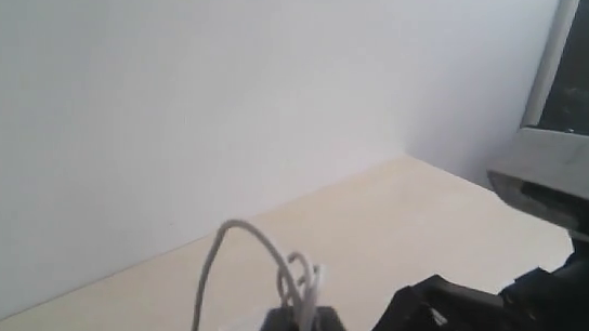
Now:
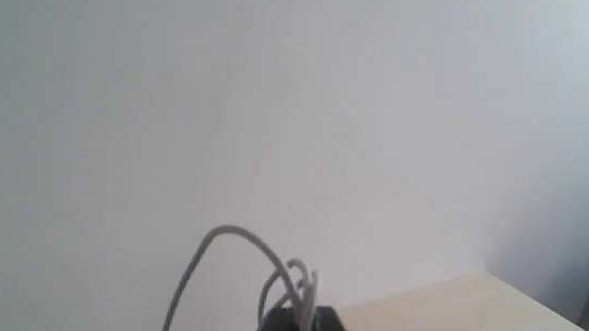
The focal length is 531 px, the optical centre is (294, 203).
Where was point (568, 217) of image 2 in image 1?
[482, 90]
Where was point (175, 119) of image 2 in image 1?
[43, 17]
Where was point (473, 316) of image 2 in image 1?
[398, 196]
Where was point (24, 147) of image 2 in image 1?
out of view
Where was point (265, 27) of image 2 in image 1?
out of view
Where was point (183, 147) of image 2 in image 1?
[59, 50]
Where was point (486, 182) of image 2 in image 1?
[399, 61]
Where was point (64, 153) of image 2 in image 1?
out of view
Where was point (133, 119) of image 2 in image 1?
out of view
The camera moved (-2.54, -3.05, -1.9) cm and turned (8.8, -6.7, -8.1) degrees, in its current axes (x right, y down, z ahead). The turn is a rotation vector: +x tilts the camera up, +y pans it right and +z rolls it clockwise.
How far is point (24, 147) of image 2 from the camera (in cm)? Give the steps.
Same point in image 1: out of view, so can't triangulate
Depth by eye ~ 48.9 cm
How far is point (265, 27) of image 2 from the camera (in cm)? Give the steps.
Same point in image 1: out of view, so can't triangulate
Depth by eye ~ 57.5 cm
